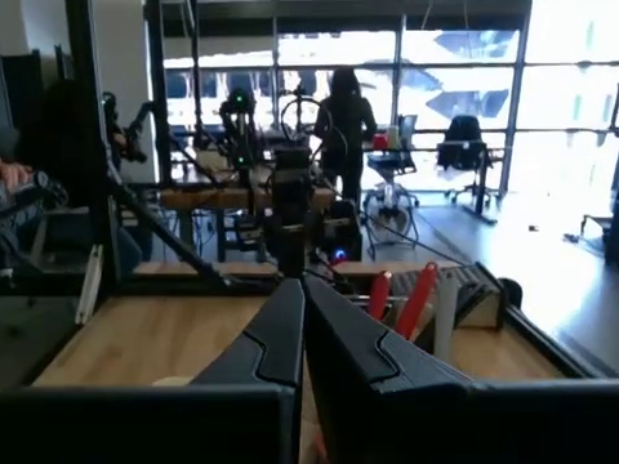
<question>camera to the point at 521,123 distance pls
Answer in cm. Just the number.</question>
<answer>446.6</answer>
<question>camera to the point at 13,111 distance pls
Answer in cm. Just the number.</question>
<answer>299.3</answer>
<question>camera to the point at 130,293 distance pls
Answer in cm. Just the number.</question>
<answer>80.2</answer>
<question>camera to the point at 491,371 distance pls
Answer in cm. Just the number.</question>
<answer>60.4</answer>
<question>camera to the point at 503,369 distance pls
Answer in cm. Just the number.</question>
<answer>61.2</answer>
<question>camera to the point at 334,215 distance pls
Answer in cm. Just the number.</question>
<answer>63.0</answer>
